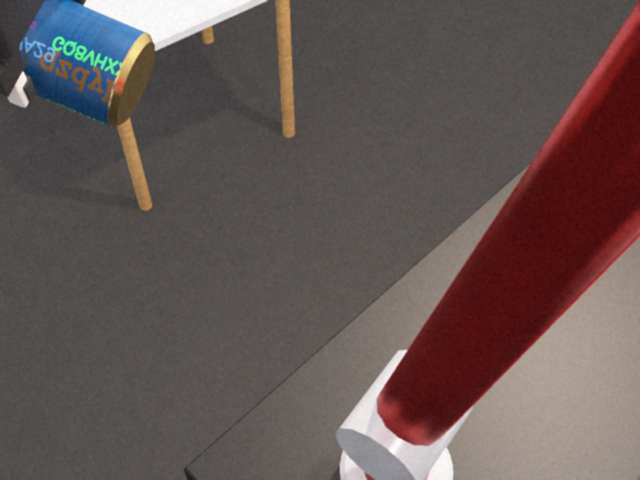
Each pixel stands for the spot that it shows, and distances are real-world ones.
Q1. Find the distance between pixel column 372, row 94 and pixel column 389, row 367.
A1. Looks like 5.3 feet.

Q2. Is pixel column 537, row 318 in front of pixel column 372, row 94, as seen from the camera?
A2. yes

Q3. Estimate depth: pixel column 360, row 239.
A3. Around 6.5 feet.

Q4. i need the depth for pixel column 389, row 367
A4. 2.2 feet from the camera.

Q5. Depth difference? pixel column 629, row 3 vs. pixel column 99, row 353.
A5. Pixel column 629, row 3 sits 1.9 feet further back.

